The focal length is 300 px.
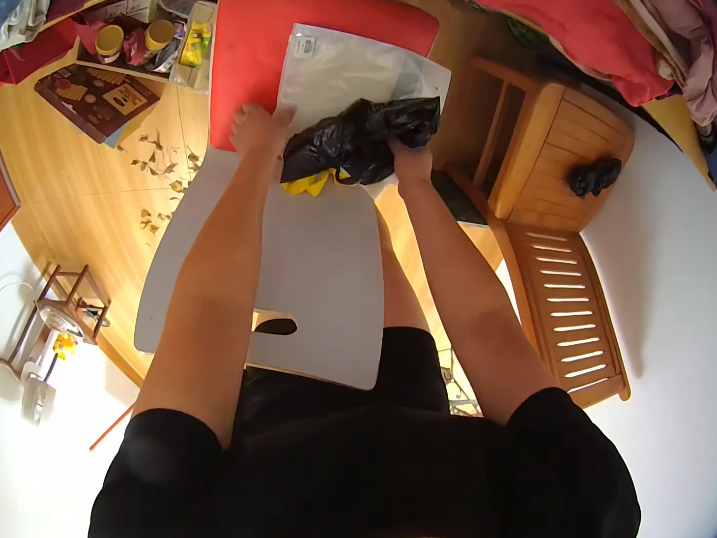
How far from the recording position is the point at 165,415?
0.560ft

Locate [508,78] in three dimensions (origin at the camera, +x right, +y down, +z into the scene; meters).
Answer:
(0.426, -0.516, 0.638)

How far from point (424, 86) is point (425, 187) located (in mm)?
201

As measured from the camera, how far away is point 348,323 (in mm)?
421

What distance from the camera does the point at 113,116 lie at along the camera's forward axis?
55.4 cm

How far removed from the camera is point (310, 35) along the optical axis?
1.244 feet

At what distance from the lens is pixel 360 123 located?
485 millimetres

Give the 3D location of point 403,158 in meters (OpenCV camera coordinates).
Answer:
(0.078, -0.185, 0.481)

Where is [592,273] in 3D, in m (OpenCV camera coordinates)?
(0.723, 0.012, 0.726)

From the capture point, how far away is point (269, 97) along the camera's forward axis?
0.456 meters

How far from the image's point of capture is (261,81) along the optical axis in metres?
0.434

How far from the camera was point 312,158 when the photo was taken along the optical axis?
502 mm

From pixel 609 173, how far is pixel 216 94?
3.259 feet

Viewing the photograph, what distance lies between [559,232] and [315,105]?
76.9cm

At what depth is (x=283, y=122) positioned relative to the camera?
17.24 inches
